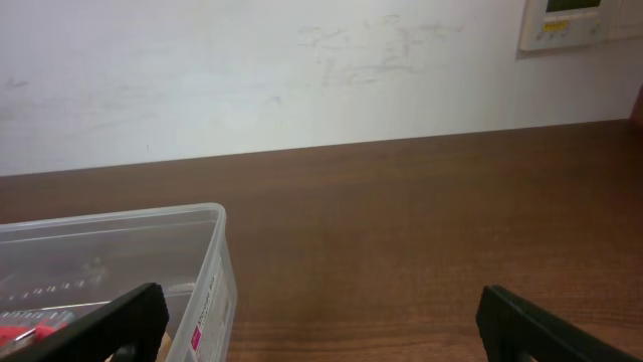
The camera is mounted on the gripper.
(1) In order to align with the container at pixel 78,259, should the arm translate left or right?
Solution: Left
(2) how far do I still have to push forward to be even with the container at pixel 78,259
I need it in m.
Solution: 0.18 metres
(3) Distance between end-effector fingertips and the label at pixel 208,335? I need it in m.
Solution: 0.16 metres
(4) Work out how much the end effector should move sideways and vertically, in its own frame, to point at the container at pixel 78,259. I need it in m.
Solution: 0.23 metres to the left, 0.13 metres down
